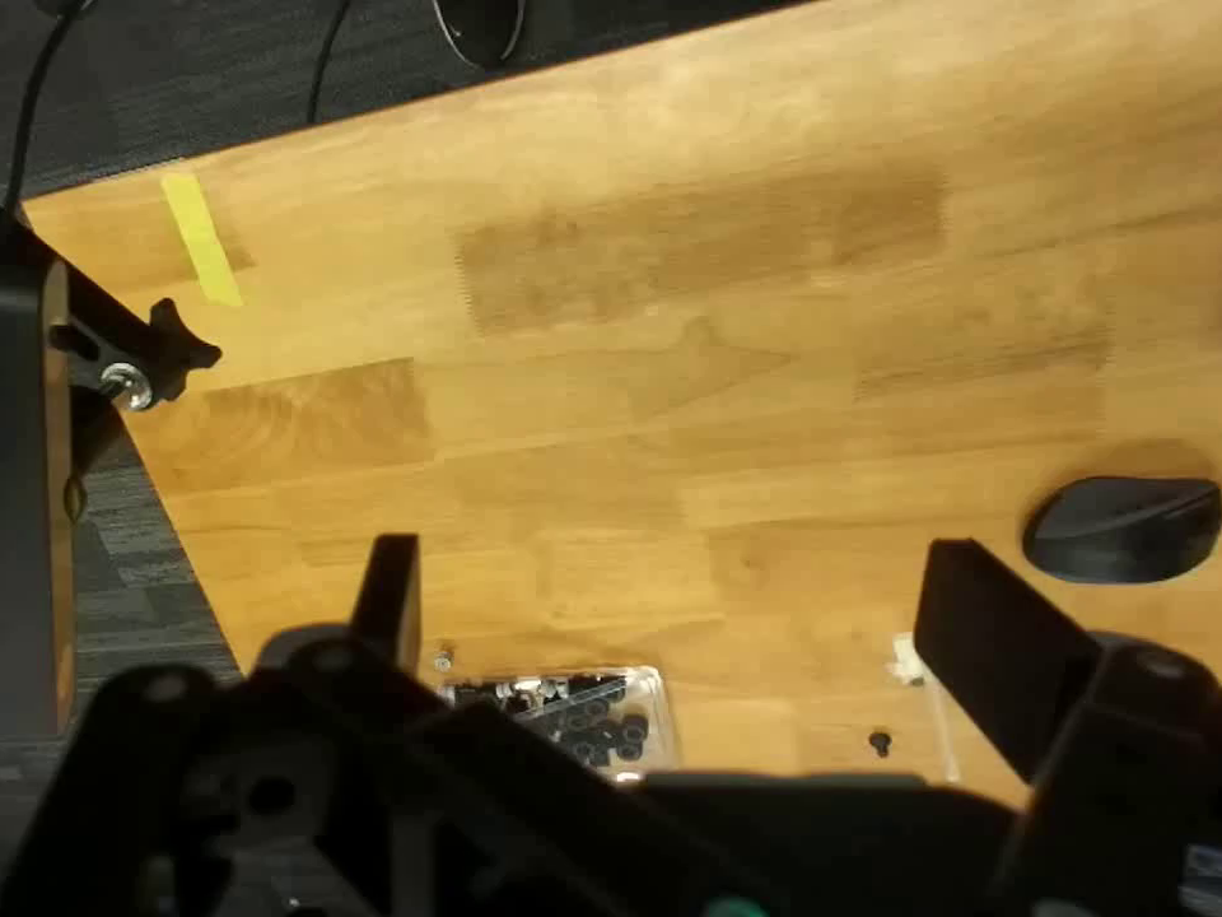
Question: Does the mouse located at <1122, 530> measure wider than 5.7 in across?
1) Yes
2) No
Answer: 2)

